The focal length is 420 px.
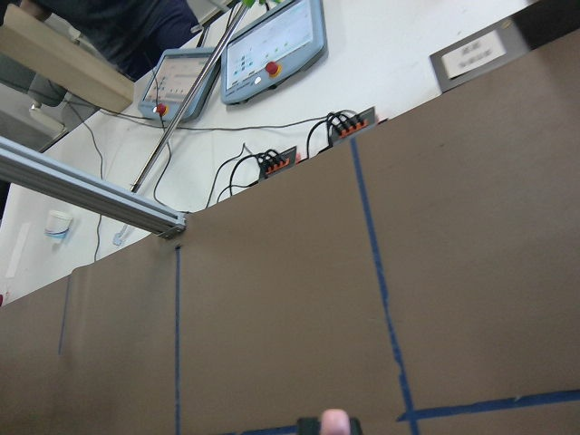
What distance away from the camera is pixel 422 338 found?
0.50 metres

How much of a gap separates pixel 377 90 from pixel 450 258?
40.4 cm

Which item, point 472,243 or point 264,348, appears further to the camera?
point 264,348

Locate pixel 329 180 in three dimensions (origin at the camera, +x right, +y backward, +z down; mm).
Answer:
(61, -663, -56)

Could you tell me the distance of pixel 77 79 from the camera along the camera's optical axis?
126.2 centimetres

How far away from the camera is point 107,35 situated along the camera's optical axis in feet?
4.85

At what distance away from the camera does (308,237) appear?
65.0 centimetres

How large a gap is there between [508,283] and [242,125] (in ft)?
2.31

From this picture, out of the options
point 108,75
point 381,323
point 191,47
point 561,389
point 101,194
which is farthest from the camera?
point 108,75

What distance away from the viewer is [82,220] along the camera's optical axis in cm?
132.0

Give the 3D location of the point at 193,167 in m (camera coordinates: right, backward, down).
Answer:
(-0.246, -1.056, -0.123)

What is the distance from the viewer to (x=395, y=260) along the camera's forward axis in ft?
1.82

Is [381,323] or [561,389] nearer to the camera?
[561,389]

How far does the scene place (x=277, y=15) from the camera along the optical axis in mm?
1010

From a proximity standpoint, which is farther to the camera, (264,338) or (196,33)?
(196,33)

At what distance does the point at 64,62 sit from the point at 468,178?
46.24 inches

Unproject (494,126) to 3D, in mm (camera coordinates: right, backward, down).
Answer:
(261, -537, -115)

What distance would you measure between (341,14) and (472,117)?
49.9 centimetres

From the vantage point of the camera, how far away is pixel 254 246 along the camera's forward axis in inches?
27.94

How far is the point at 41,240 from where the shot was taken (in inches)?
57.24

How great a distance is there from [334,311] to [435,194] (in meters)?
0.21

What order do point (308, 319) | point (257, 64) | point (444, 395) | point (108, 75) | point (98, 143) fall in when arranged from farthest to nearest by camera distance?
point (98, 143) > point (108, 75) > point (257, 64) > point (308, 319) > point (444, 395)

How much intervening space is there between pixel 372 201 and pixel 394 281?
122 mm
